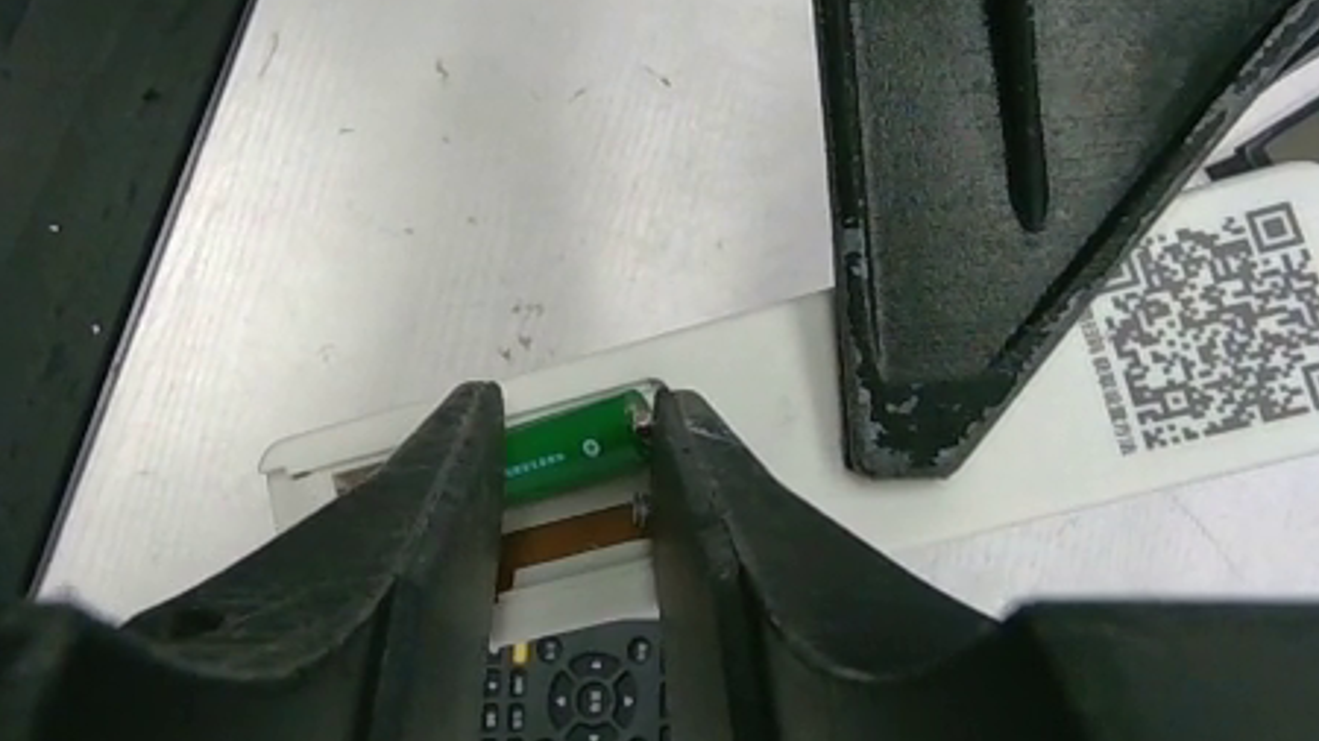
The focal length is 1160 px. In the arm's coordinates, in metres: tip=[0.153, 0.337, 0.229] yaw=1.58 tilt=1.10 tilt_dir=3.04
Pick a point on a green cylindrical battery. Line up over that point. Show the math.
Green cylindrical battery: pixel (558, 455)
Going straight down, the gripper lands at: (565, 425)
Gap right in the image ~ 0.000 m
Gap up in the image ~ -0.004 m
Image right, in the arm's axes = (cos(yaw), sin(yaw)) = (cos(1.58), sin(1.58)) = (-0.009, 1.000)
Image up, in the arm's axes = (-sin(yaw), cos(yaw)) = (-1.000, -0.009)
Move = gap right * image right + gap up * image up = 0.000 * (-0.009, 1.000) + (-0.004) * (-1.000, -0.009) = (0.004, 0.000) m
Target = tip + move = (0.153, 0.337) + (0.004, 0.000) = (0.157, 0.337) m
Distance to move = sqrt(0.004**2 + 0.000**2) = 0.004 m
Lined up to begin with (within 0.02 m)? 0.004 < 0.02, so yes
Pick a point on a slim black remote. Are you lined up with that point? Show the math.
Slim black remote: pixel (573, 704)
Going straight down, the gripper lands at: (565, 425)
Gap right in the image ~ 0.044 m
Gap up in the image ~ -0.063 m
Image right, in the arm's axes = (cos(yaw), sin(yaw)) = (cos(1.58), sin(1.58)) = (-0.009, 1.000)
Image up, in the arm's axes = (-sin(yaw), cos(yaw)) = (-1.000, -0.009)
Move = gap right * image right + gap up * image up = 0.044 * (-0.009, 1.000) + (-0.063) * (-1.000, -0.009) = (0.063, 0.045) m
Target = tip + move = (0.153, 0.337) + (0.063, 0.045) = (0.216, 0.382) m
Distance to move = sqrt(0.063**2 + 0.045**2) = 0.077 m
Lined up (within 0.02 m)? 0.077 >= 0.02, so no
